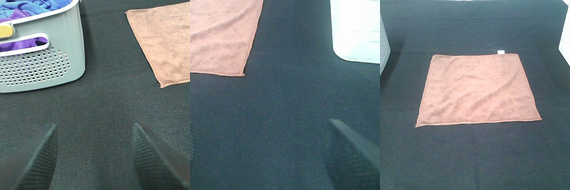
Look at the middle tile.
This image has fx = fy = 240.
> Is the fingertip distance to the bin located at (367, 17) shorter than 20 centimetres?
No
